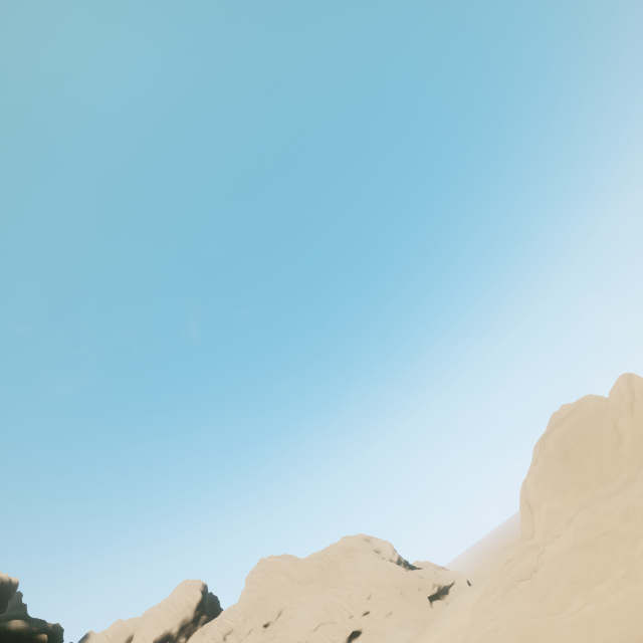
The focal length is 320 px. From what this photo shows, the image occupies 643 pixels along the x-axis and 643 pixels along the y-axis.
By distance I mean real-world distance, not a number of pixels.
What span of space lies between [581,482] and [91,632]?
113467 mm

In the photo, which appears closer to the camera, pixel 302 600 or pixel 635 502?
pixel 635 502

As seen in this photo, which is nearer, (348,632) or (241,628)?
(348,632)

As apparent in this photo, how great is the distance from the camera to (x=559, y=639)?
12.0 meters

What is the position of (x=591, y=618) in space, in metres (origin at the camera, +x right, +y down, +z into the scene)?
(9.92, 10.92, 11.83)

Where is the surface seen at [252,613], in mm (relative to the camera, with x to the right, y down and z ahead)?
(-13653, 57901, 63781)

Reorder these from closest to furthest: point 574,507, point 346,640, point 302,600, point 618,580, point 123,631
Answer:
point 618,580, point 574,507, point 346,640, point 302,600, point 123,631

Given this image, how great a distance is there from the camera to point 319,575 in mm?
64812

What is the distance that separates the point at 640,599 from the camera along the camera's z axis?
11.0 metres

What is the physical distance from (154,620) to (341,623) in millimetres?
46181

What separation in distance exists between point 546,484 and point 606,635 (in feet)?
22.4

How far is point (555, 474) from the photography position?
17156mm

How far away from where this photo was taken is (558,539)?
15.1m

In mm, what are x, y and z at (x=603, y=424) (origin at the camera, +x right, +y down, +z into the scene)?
(14093, 5150, 16078)

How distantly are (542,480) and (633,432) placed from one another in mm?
5124

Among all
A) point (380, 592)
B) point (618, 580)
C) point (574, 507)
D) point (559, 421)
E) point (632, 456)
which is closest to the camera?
point (618, 580)

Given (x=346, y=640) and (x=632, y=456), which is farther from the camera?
(x=346, y=640)

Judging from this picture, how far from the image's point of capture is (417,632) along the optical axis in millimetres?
48344

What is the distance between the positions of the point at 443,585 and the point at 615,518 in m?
55.8

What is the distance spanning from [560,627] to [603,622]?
1.55 meters

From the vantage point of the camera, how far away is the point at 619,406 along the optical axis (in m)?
15.4

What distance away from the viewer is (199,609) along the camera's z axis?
2958 inches

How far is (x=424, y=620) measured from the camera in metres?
49.4
